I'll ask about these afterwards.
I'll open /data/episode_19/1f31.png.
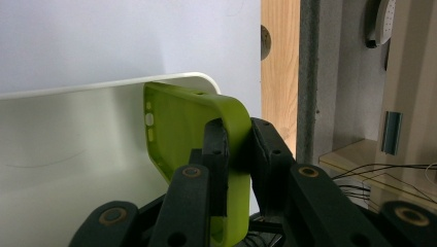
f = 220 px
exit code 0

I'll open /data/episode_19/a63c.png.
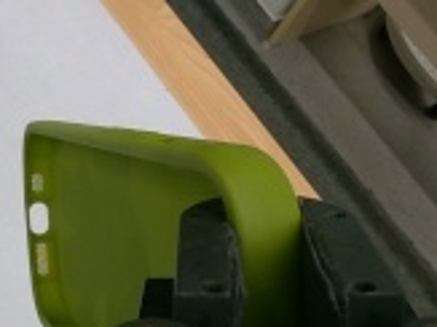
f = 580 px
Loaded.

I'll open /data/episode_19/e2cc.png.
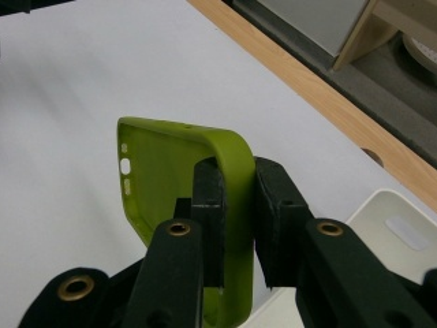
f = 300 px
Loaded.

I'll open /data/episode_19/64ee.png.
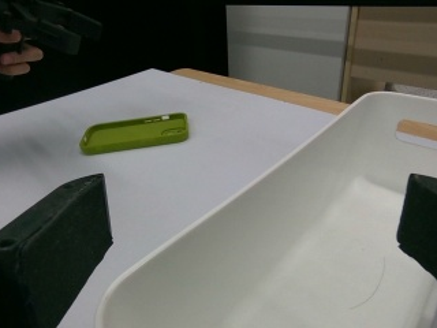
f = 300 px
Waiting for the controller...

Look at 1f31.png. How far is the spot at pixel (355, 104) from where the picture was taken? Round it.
1.58 m
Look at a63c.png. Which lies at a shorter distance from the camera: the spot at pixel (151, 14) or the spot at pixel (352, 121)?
The spot at pixel (151, 14)
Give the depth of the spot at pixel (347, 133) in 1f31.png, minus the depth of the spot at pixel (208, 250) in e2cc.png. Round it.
1.53 m
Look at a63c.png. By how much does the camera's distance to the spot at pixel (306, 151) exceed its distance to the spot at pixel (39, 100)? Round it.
1.13 m
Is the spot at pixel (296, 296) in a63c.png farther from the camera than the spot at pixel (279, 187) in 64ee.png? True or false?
False
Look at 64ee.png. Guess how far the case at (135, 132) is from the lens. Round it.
0.45 m
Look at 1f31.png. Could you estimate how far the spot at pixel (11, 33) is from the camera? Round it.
0.17 m
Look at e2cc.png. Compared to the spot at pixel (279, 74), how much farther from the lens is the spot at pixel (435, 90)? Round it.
1.09 m
